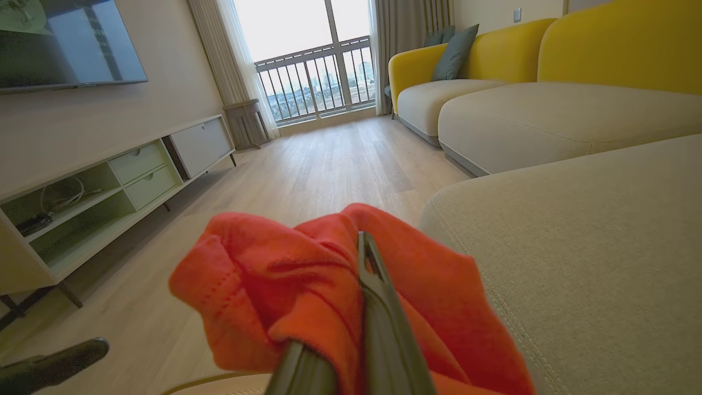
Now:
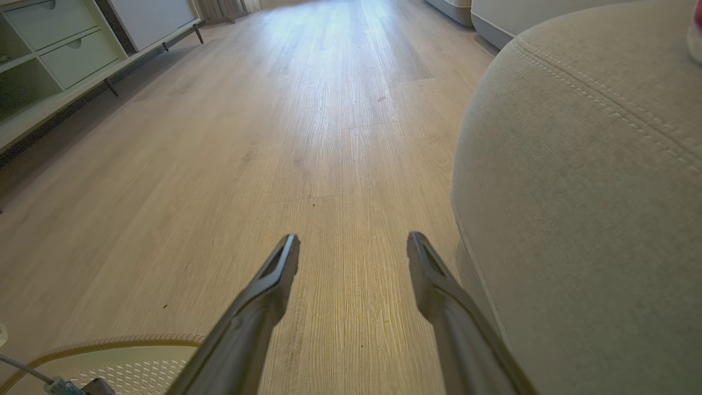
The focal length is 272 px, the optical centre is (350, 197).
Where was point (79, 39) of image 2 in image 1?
[151, 174]
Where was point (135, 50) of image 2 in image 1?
[188, 177]
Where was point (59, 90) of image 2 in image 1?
[134, 211]
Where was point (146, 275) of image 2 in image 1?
[210, 348]
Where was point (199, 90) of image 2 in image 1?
[236, 206]
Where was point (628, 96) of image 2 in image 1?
[451, 227]
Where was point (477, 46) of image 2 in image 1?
[447, 162]
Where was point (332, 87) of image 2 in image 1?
[340, 200]
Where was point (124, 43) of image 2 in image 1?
[181, 173]
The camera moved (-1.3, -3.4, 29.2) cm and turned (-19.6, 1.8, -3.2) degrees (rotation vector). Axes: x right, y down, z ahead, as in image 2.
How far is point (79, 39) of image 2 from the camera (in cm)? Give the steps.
Match in image 1: (151, 174)
Lens distortion: too large to triangulate
Depth by eye ≈ 113.3 cm
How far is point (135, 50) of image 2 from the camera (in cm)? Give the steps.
Match in image 1: (188, 177)
Lens distortion: too large to triangulate
Depth by eye ≈ 143.4 cm
